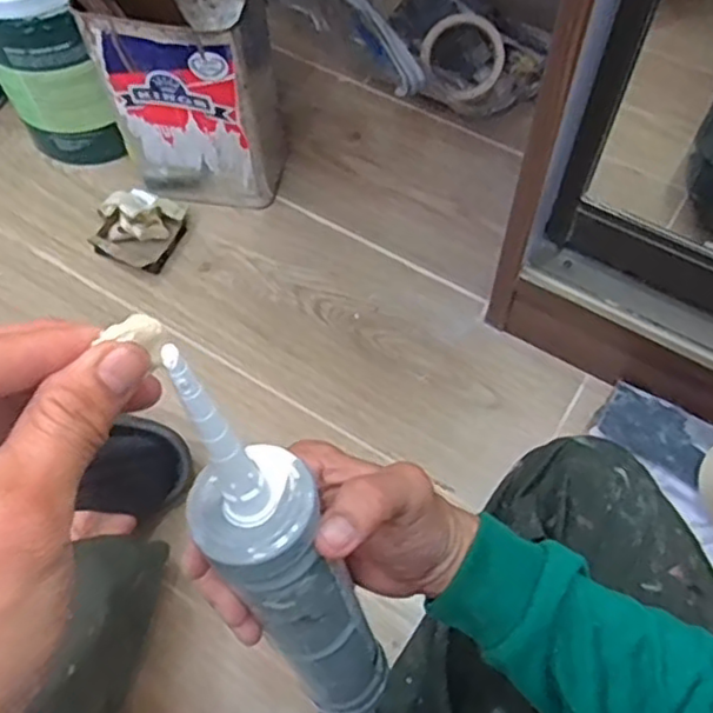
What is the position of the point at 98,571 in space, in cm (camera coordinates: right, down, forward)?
(-18.1, 15.1, 52.8)

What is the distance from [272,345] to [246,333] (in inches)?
1.20

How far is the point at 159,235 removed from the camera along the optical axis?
2.661 feet

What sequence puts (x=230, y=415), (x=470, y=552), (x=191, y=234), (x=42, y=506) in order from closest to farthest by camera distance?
(x=42, y=506) < (x=470, y=552) < (x=230, y=415) < (x=191, y=234)

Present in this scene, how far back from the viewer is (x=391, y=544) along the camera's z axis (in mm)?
350

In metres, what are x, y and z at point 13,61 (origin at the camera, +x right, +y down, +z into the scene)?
(-0.346, -0.297, 0.759)

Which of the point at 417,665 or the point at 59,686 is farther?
the point at 417,665

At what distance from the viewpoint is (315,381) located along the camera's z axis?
29.50 inches

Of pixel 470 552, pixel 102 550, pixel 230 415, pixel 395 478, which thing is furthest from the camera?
pixel 230 415

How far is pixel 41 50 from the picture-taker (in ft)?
2.445

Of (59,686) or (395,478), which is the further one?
(59,686)

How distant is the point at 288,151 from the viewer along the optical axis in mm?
868

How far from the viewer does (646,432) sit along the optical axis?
2.297 feet

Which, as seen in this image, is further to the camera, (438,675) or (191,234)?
(191,234)

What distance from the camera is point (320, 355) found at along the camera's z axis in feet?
2.501

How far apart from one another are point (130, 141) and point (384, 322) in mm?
329

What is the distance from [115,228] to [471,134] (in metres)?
0.426

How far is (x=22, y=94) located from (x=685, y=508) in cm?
77.8

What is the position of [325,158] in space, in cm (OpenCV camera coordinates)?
(-3.7, -23.4, 88.6)

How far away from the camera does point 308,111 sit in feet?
2.992

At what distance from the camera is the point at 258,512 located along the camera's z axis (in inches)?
11.62

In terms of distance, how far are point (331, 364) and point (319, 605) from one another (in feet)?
1.428

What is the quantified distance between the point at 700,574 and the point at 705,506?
5.29 inches
